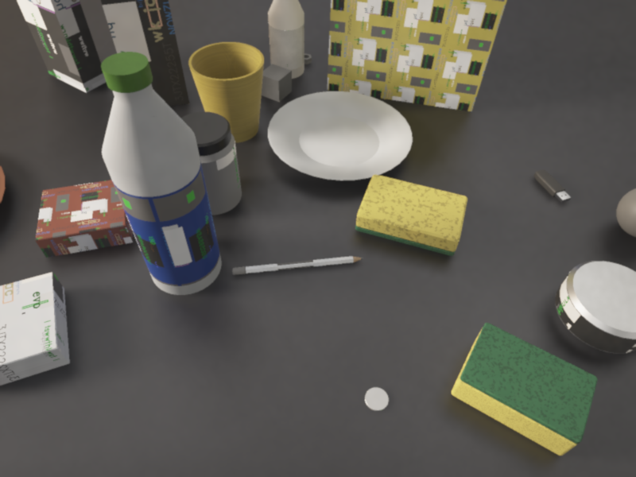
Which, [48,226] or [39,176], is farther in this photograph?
[39,176]

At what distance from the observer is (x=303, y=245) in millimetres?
506

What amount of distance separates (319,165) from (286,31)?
0.221m

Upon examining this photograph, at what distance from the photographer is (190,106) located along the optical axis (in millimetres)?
664

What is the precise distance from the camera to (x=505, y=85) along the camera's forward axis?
28.35 inches

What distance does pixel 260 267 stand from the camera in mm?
477

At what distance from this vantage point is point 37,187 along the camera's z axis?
55.3cm

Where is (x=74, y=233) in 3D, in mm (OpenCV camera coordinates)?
(-242, -5, 472)

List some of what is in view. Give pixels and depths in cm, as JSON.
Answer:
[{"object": "bottle", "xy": [159, 180], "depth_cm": 35.1}, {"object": "cup", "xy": [230, 92], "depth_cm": 54.8}]

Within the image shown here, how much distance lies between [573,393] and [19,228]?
1.816ft

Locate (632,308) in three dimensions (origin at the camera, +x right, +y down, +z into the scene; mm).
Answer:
(279, 62, 422)

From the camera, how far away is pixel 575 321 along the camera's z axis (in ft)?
1.414

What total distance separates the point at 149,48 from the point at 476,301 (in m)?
0.490

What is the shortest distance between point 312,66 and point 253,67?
0.171 metres

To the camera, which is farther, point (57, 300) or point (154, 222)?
point (57, 300)

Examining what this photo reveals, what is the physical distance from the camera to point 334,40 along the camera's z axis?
640 mm

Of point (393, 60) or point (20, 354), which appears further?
point (393, 60)

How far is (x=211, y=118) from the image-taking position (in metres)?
0.482
